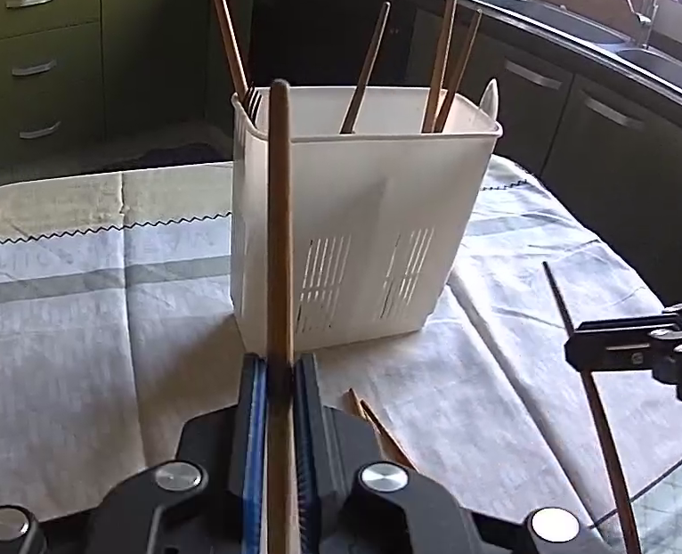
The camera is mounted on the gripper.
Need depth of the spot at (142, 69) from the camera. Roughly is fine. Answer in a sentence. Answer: The estimated depth of the spot at (142, 69) from the camera is 65 inches.
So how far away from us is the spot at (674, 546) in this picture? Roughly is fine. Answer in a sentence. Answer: The distance between the camera and the spot at (674, 546) comes out to 11 inches.
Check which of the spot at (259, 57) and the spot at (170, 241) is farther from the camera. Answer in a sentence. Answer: Ranking the spot at (259, 57) and the spot at (170, 241) by depth, the farther comes out as the spot at (259, 57).
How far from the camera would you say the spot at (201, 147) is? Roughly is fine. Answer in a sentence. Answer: The spot at (201, 147) is at a depth of 75 inches.
